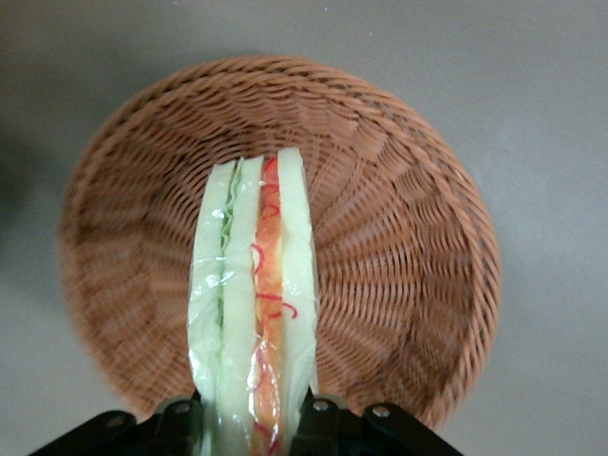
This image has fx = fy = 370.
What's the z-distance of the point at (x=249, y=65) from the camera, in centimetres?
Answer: 20.0 cm
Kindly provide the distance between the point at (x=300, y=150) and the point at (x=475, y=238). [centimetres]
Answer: 12.5 cm
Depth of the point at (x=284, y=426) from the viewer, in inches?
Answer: 4.4 in
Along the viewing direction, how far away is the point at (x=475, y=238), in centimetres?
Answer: 20.7 cm
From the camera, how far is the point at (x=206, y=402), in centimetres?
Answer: 11.7 cm
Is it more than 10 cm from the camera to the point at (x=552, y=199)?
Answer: yep
